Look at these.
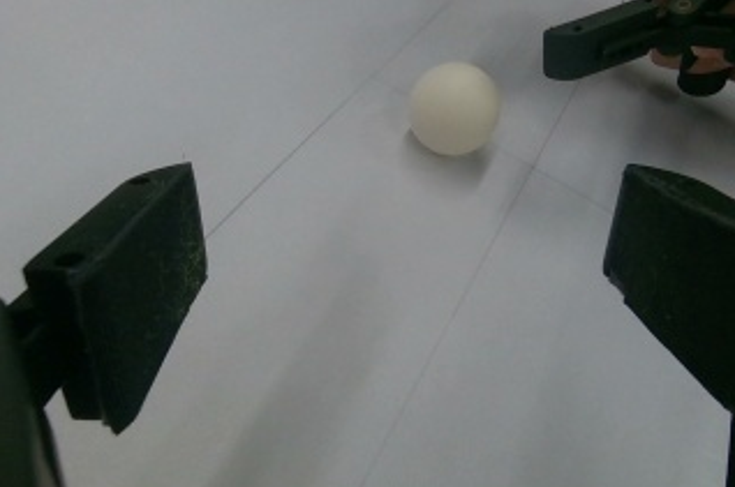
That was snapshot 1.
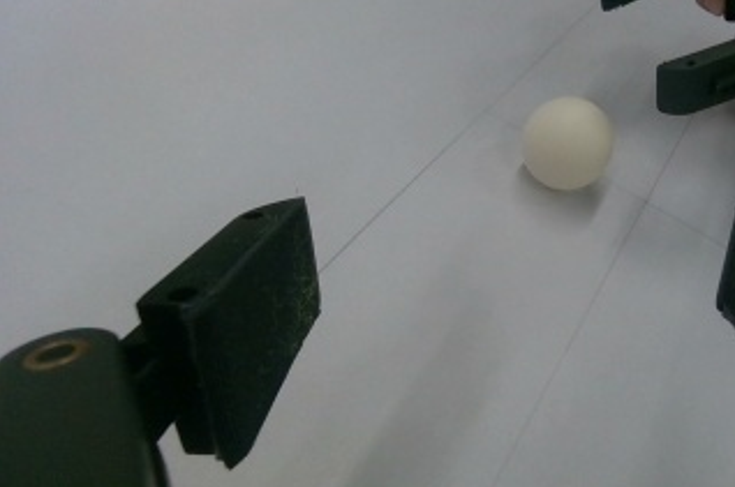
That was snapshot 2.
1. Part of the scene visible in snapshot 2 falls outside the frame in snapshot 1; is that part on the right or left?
left
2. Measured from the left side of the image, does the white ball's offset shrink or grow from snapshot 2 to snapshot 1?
shrink
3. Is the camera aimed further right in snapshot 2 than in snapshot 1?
no
